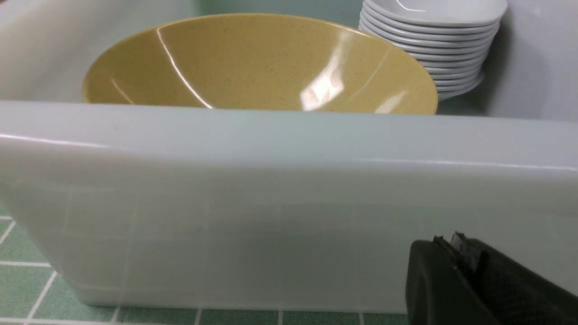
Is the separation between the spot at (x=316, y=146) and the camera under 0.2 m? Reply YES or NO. YES
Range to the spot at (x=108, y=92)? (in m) approximately 0.269 m
